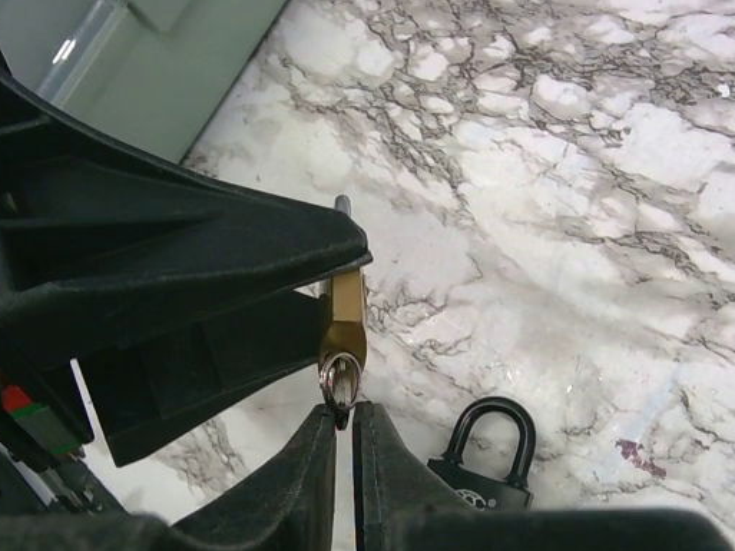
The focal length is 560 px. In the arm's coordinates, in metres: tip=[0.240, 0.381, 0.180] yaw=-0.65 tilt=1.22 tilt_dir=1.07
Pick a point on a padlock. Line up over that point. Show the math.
Padlock: at (490, 495)
Where the gripper would land: (350, 416)
Gap right in the image ≈ 0.010 m
Gap up in the image ≈ -0.014 m
Image right, in the arm's axes = (cos(yaw), sin(yaw)) = (cos(-0.65), sin(-0.65)) = (0.796, -0.605)
Image up, in the arm's axes = (-sin(yaw), cos(yaw)) = (0.605, 0.796)
Move = gap right × image right + gap up × image up = 0.010 × (0.796, -0.605) + (-0.014) × (0.605, 0.796) = (-0.001, -0.017) m
Target = tip + move = (0.240, 0.381) + (-0.001, -0.017) = (0.239, 0.364) m
Distance to move = √((-0.001)² + (-0.017)²) = 0.017 m
Already lined up (within 0.02 m)? 0.017 < 0.02, so yes
